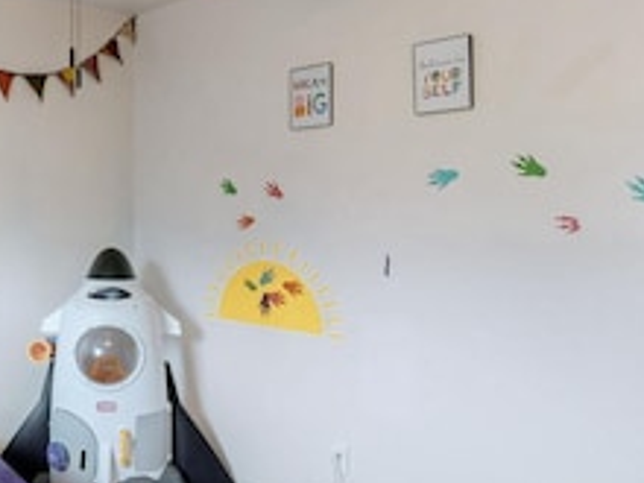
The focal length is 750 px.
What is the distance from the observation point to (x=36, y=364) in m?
3.54

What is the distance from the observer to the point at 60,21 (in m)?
3.57

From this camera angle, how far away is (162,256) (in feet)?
12.8

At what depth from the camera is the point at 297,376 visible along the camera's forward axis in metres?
3.40

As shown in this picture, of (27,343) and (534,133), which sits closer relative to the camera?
(534,133)

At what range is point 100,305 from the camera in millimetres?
3246

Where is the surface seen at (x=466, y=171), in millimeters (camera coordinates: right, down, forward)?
(465, -256, 2927)

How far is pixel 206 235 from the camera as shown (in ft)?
12.2

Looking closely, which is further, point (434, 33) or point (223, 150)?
point (223, 150)

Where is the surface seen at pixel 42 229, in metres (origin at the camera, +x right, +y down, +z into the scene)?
(-1.40, -0.05, 3.55)

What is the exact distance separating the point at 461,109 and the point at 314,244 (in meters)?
0.81

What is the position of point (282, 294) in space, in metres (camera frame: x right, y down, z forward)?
(-0.21, 0.23, 3.44)

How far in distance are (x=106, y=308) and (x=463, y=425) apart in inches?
58.5

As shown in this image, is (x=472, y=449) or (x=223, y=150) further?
(x=223, y=150)

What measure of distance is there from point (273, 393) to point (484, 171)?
1.35 metres

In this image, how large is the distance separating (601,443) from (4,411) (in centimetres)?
246

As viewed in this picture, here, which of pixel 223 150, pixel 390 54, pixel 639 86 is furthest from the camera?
pixel 223 150

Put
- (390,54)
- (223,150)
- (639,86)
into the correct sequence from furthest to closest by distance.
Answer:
(223,150) → (390,54) → (639,86)

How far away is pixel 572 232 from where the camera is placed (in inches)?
108

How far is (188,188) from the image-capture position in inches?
148

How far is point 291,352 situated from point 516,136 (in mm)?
1295

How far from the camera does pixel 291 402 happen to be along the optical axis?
11.2ft

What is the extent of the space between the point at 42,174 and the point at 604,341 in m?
2.45
